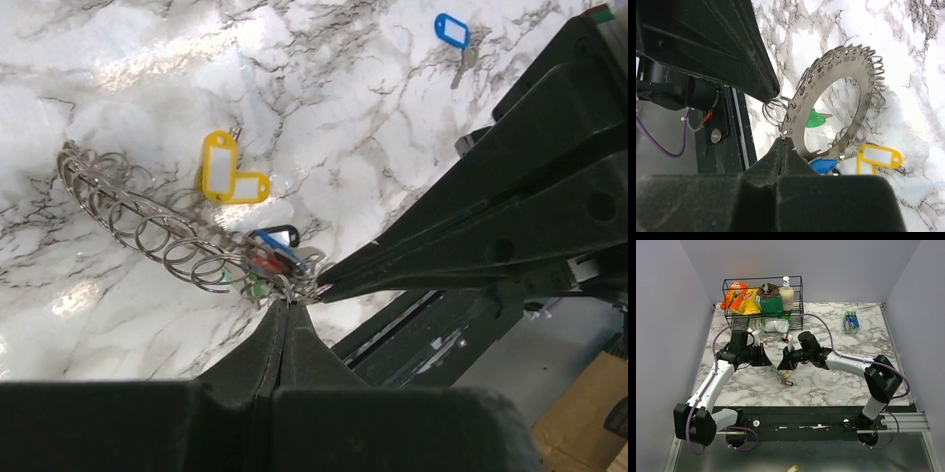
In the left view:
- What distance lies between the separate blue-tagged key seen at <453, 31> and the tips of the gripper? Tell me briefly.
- 0.364 metres from the fingertips.
